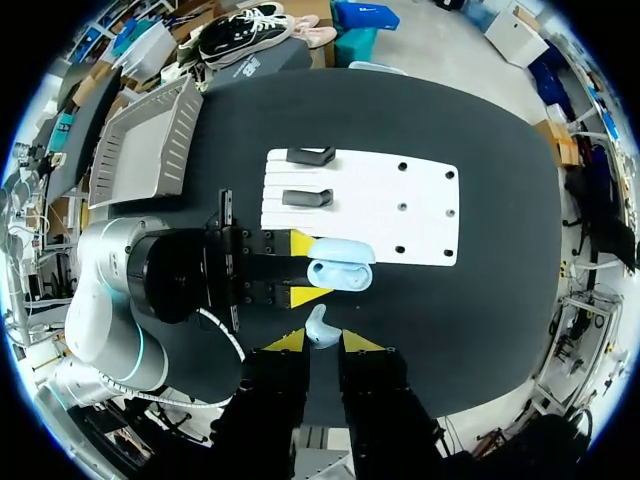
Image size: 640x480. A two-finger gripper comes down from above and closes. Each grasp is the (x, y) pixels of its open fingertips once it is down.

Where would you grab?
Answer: [[309, 183], [316, 218]]

